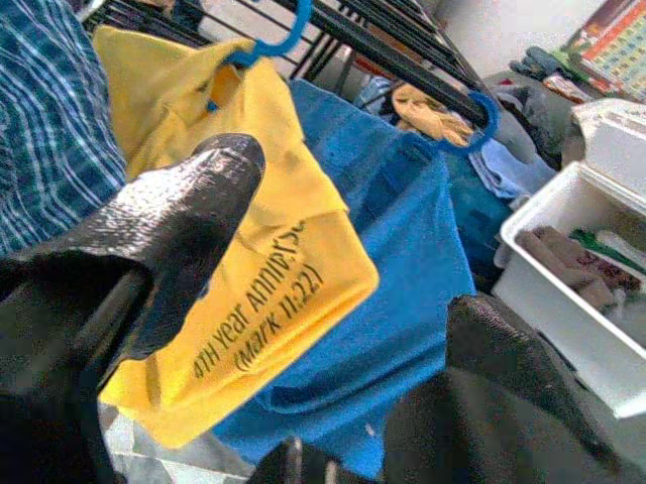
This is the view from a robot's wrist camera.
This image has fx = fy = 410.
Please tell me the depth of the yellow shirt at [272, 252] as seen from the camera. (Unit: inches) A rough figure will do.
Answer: 12 inches
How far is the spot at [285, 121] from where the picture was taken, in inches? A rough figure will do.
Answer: 12 inches
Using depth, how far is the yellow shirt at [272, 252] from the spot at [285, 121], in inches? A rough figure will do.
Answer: 4 inches
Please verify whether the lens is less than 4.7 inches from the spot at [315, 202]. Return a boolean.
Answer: False
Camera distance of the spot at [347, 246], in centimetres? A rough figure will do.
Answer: 29 centimetres
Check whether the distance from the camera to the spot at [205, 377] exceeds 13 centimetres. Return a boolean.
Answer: True
